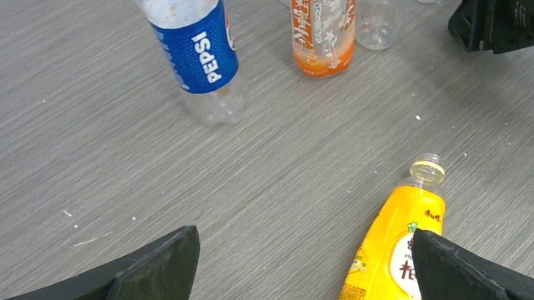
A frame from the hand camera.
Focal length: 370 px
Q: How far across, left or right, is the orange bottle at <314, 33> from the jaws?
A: I'd say 0.8 cm right.
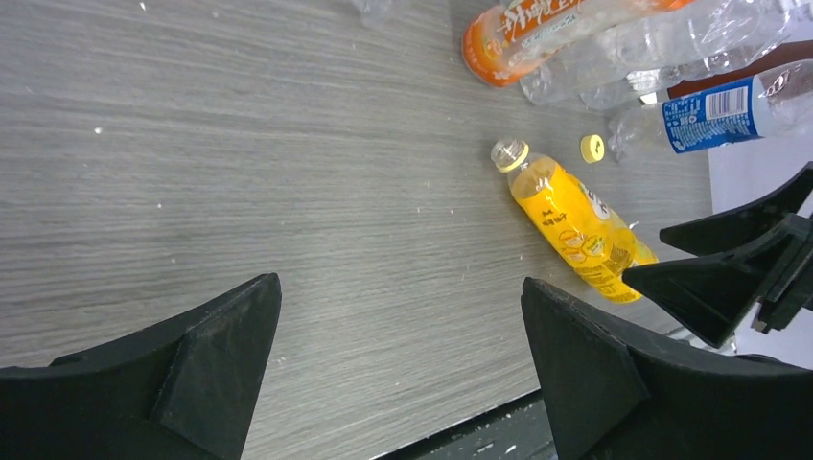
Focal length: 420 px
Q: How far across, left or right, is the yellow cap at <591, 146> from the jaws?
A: I'd say 20.8 cm right.
